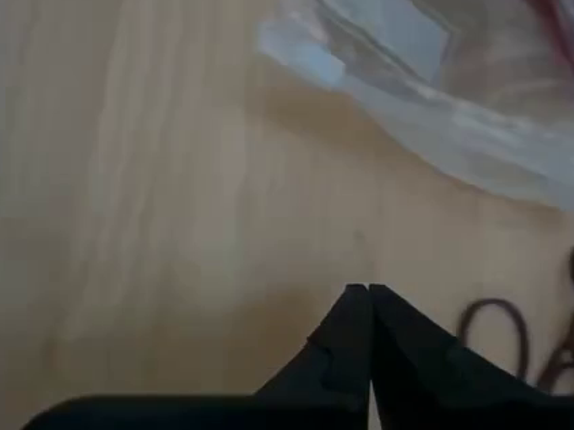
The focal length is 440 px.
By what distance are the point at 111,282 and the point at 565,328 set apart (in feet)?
0.52

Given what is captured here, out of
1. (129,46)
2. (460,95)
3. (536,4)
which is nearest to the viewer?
(129,46)

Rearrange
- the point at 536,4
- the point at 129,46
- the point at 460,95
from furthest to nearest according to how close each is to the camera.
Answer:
the point at 536,4 → the point at 460,95 → the point at 129,46

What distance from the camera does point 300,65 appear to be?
13.3 centimetres

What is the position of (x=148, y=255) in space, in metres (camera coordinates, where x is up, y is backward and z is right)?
(-0.010, -0.116, -0.035)

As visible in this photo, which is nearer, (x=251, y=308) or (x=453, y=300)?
(x=251, y=308)

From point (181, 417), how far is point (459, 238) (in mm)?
132

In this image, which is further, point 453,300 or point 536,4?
point 536,4

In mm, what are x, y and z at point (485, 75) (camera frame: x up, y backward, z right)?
(54, -163, 76)

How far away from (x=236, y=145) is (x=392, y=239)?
2.24 inches

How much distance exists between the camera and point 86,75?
11.9 cm

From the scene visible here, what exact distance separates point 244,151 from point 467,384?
0.09 metres

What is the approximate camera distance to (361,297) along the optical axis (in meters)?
0.09

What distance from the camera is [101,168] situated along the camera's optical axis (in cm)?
11.6

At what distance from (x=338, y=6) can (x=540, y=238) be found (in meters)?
0.11

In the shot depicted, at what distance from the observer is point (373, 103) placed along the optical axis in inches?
5.49

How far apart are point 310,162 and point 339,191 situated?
0.01 m

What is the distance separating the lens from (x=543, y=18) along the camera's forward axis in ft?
0.59

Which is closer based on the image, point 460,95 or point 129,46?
point 129,46

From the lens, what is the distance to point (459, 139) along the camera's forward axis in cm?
14.8

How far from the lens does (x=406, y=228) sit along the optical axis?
0.465ft

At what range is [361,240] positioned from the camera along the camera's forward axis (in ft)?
0.45

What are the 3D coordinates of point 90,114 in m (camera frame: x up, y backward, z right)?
(0.025, -0.118, -0.050)
